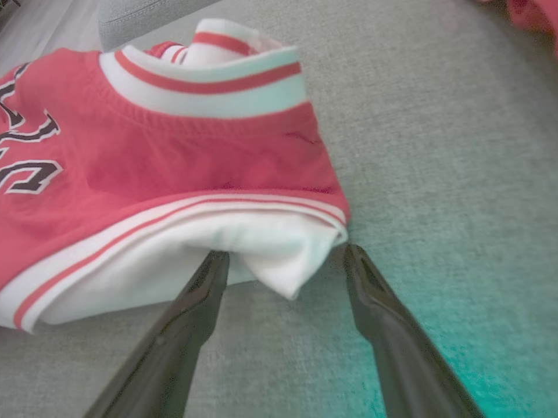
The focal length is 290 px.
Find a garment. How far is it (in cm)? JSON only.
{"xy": [125, 160], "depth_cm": 11.2}
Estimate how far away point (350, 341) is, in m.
0.10
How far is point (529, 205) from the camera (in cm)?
9.7
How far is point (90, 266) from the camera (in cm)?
9.7
